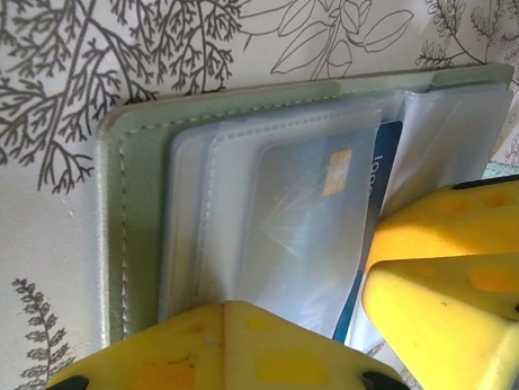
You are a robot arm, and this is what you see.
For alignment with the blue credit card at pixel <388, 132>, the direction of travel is right.
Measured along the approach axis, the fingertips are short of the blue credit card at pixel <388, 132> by 37 mm.
